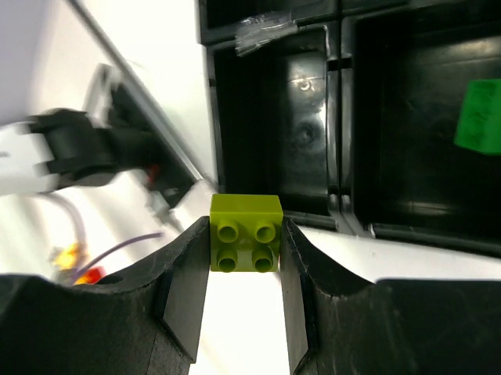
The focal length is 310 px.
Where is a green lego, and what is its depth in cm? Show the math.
Location: (477, 116)
Edge pixels: (477, 80), (477, 151)
Size in the image = 151 - 80 = 71 px
Actual size ~ 4.9 cm
Depth = focal length * actual size / size in the image = 310 * 4.9 / 71 = 21.4 cm
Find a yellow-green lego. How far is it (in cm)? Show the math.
Location: (246, 244)
Edge pixels: (246, 194), (246, 271)
Size in the image = 271 - 194 = 77 px
Actual size ~ 3.6 cm
Depth = focal length * actual size / size in the image = 310 * 3.6 / 77 = 14.5 cm
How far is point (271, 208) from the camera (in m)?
0.139
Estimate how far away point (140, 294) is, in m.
0.060
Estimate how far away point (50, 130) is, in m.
0.325
